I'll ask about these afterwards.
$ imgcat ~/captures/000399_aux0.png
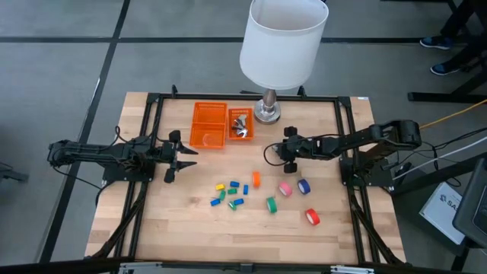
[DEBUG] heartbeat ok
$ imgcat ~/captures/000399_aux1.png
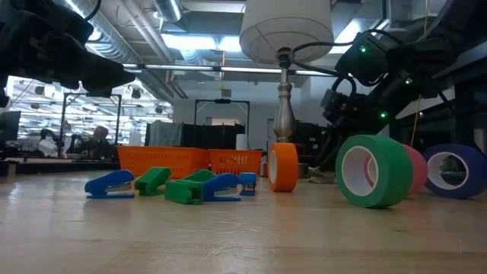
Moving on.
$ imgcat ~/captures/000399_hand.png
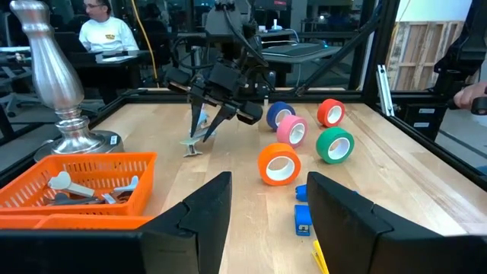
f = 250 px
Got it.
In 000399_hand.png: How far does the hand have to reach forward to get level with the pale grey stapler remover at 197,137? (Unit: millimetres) 347 mm
